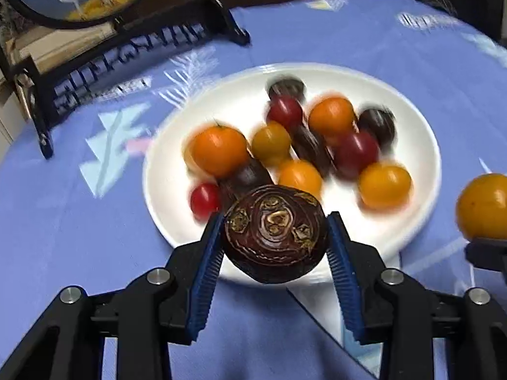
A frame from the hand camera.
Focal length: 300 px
- Suppose the orange fruit @ (491, 207) is to be moved into the dark brown fruit @ (277, 227)'s column of the photo. Is the needed shift toward the left?
- yes
- Suppose a gust pushed the orange fruit @ (491, 207) rightward in the camera's view. Would that bring it nearer to the dark brown fruit @ (277, 227) side to side?
- no
